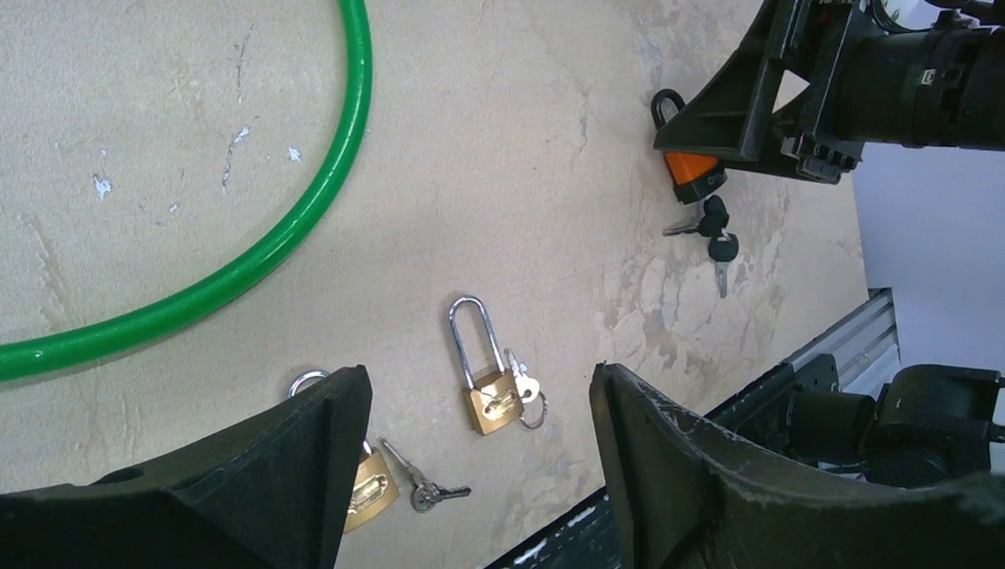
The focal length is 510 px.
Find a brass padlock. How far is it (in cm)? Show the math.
Pixel: (493, 403)
Edges: (462, 296), (500, 427)
Size in the image = √((500 - 462)² + (427 - 296)²) = 136 px
Physical size ≈ 7.4 cm
Distance from the camera = focal length × physical size / size in the image = 510 × 7.4 / 136 = 27.8 cm
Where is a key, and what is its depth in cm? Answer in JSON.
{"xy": [723, 245], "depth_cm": 40.9}
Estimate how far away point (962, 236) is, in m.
0.56
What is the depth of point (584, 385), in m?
0.33
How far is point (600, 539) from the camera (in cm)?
32.6
